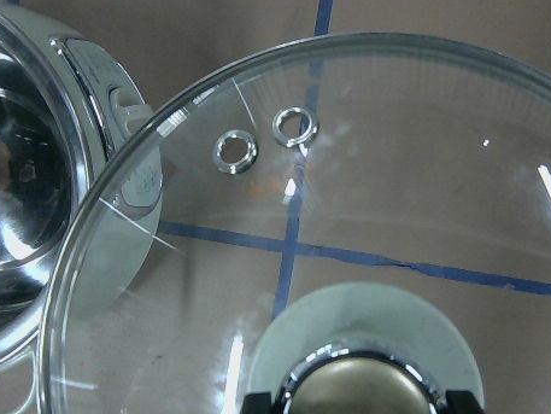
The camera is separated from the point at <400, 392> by 0.137 m.
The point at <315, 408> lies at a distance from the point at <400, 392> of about 0.022 m.
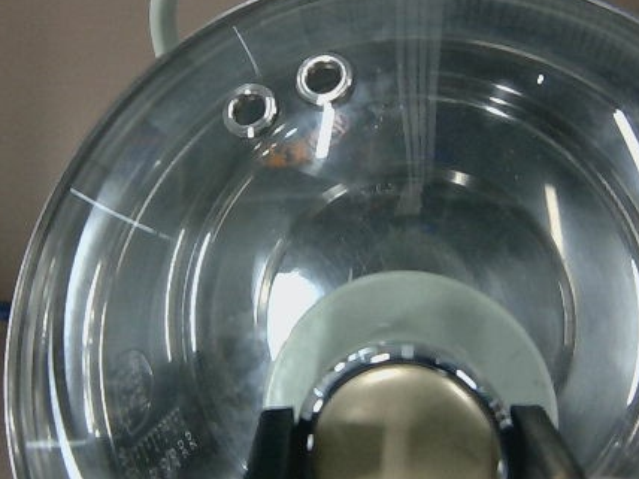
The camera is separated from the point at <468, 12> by 0.206 m.
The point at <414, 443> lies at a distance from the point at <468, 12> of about 0.130 m.
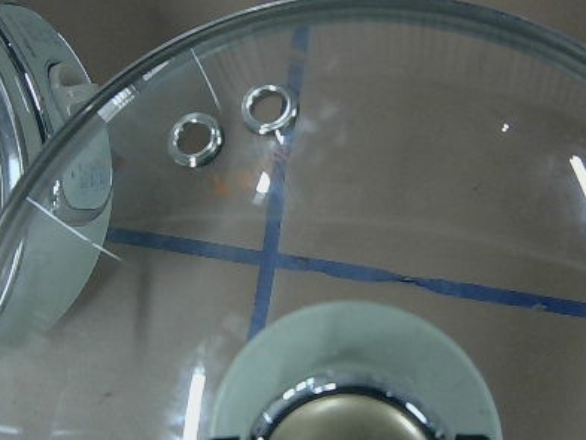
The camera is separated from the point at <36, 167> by 0.207 m.
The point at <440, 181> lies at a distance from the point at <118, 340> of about 0.217 m.
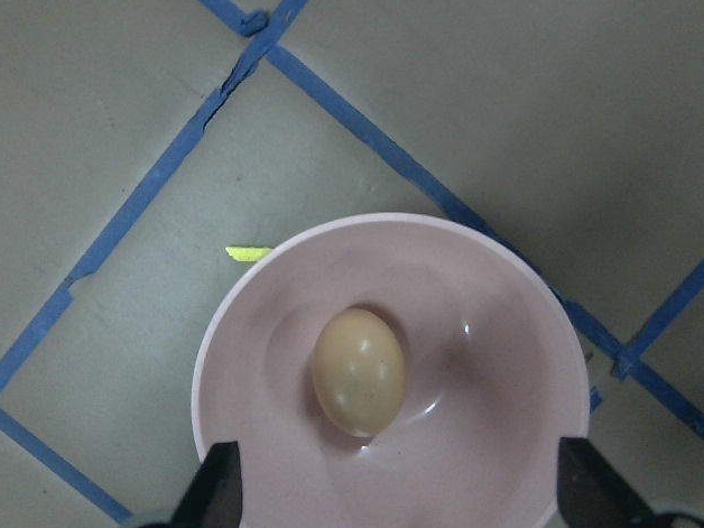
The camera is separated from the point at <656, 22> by 0.241 m.
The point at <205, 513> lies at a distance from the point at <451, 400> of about 0.159 m.
